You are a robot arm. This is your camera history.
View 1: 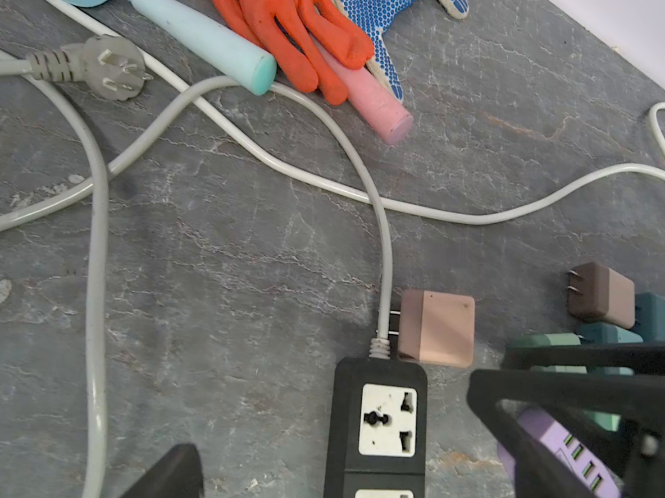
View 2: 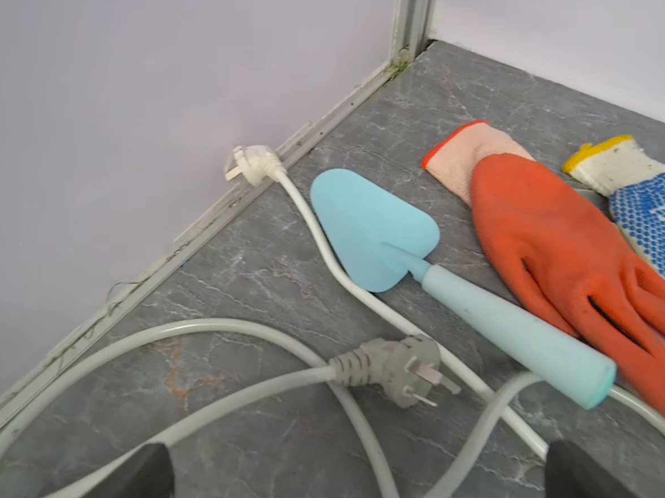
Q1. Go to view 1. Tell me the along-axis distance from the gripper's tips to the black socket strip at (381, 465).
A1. 74 mm

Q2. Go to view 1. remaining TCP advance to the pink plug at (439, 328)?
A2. 129 mm

